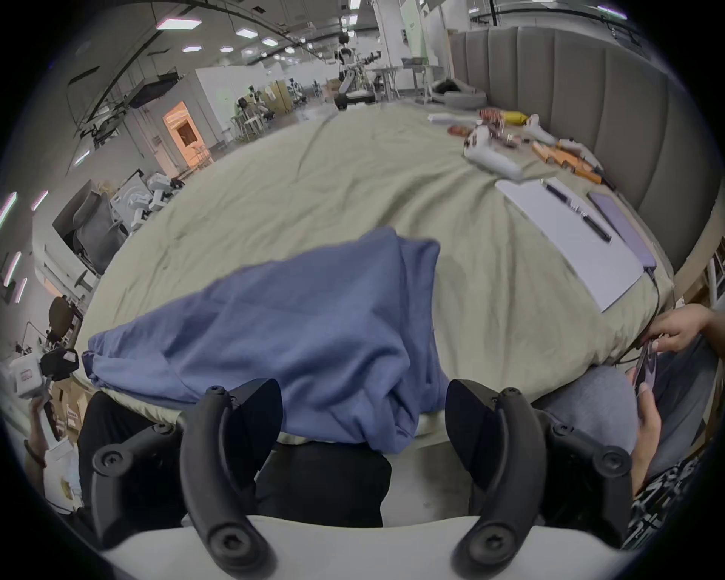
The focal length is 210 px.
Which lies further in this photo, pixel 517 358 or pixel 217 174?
pixel 217 174

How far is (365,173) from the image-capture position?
303 millimetres

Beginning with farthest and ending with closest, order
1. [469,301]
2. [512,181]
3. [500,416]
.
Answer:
[512,181] > [469,301] > [500,416]

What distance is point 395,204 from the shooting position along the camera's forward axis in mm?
242

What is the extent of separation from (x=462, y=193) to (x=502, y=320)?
6.79 inches

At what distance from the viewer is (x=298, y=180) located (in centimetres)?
34.1

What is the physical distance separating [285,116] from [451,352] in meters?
6.827

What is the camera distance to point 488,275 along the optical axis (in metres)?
0.168

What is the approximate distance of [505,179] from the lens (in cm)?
24.3

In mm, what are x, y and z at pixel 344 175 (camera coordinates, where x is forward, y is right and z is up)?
(314, -29, 186)

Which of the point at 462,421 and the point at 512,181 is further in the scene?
the point at 512,181

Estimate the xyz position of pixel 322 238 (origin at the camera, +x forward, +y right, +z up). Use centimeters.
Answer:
(23.2, -4.5, 5.8)

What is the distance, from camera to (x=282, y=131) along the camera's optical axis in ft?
2.472

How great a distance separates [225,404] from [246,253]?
21.9cm

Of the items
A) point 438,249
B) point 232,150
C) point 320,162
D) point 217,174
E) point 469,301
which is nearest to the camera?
point 469,301

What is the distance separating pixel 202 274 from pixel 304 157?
33.7cm

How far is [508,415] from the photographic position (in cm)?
6.8

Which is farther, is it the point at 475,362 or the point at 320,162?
the point at 320,162

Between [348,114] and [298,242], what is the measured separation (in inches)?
30.64

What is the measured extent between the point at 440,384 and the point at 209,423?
0.159 m

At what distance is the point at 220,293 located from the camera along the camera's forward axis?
24.0cm

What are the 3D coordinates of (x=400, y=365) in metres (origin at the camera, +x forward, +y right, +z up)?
(0.154, 0.028, -0.056)

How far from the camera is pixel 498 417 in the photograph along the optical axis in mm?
71
